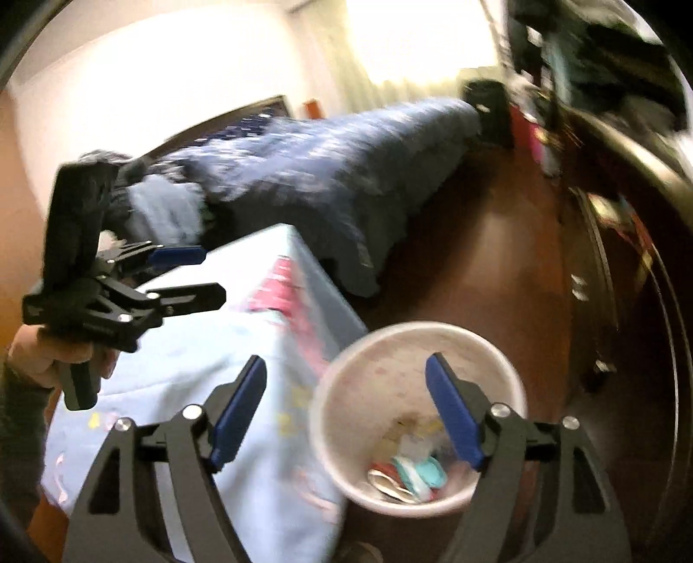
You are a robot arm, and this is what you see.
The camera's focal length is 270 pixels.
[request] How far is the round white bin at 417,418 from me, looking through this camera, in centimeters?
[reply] ~42.3 cm
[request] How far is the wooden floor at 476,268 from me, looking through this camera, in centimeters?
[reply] ~96.5 cm
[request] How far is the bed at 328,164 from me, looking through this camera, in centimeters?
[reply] ~61.5 cm
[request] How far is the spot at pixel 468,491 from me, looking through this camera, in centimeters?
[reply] ~15.5 cm
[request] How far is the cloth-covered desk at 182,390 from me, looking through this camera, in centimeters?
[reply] ~22.0 cm
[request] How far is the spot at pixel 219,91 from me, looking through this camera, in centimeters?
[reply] ~195.8 cm
